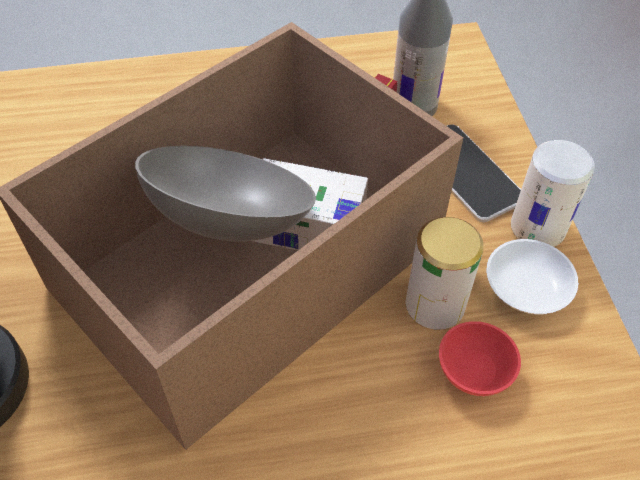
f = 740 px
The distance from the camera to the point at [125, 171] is 31.5 in.
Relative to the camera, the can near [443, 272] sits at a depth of 28.3 in.
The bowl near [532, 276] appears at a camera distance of 33.3 in.
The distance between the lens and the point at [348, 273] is 29.4 in.
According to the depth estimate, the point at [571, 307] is 32.5 in from the camera.
